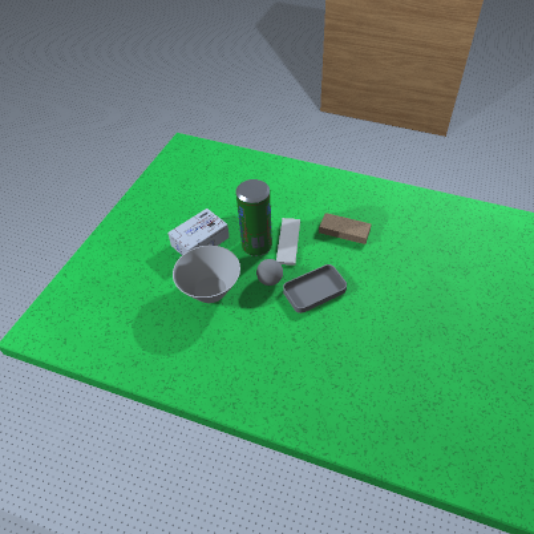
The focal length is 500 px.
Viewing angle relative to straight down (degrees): 39 deg
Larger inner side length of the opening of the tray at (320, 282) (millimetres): 91 mm
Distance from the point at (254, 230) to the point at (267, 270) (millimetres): 70 mm
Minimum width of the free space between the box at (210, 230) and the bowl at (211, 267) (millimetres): 22 mm
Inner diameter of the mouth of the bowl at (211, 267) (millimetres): 100 mm
